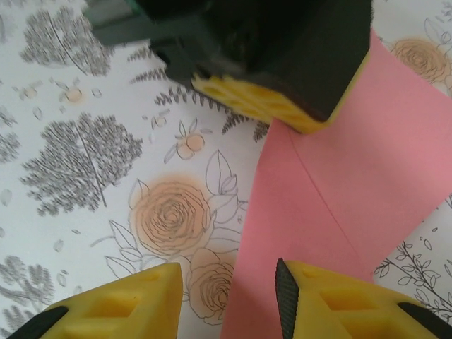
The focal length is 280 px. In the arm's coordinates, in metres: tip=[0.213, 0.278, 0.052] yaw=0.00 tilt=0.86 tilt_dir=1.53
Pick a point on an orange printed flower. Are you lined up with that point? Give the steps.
Orange printed flower: pixel (173, 215)
Spot straight below the gripper: (226, 279)
Gap right in the picture ≈ -0.027 m
Gap up in the picture ≈ 0.031 m
Picture right, in the arm's axes = (cos(yaw), sin(yaw)) = (cos(0.00), sin(0.00)) = (1.000, 0.000)
Picture up, in the arm's axes = (-sin(yaw), cos(yaw)) = (0.000, 1.000)
Move = gap right × picture right + gap up × picture up = -0.027 × (1.000, 0.000) + 0.031 × (0.000, 1.000) = (-0.027, 0.031) m
New position = tip + move = (0.213, 0.278) + (-0.027, 0.031) = (0.186, 0.309) m
Distance to move = √((-0.027)² + 0.031²) = 0.041 m
Lined up (within 0.02 m)? 0.041 ≥ 0.02, so no
